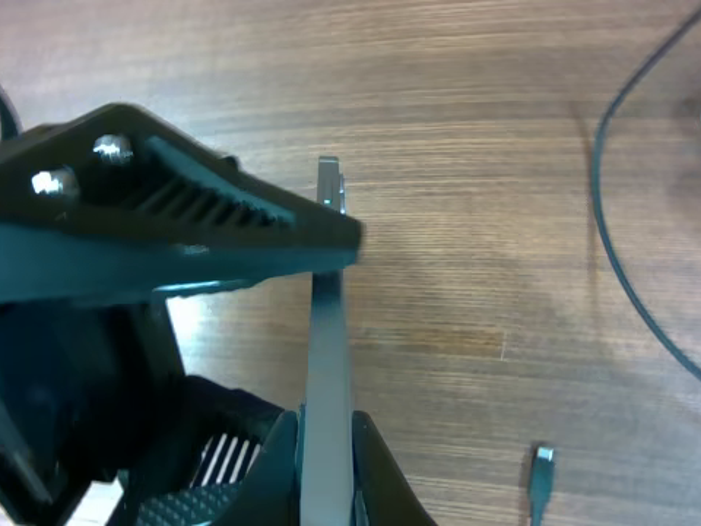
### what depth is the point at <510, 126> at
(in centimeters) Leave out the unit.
32.5

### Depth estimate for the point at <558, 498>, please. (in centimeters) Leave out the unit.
28.1

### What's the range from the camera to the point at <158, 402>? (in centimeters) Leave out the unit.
16.9

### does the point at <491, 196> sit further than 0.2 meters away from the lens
yes

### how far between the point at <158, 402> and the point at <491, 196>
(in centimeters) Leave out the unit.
24.0

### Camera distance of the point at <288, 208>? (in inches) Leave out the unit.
4.4

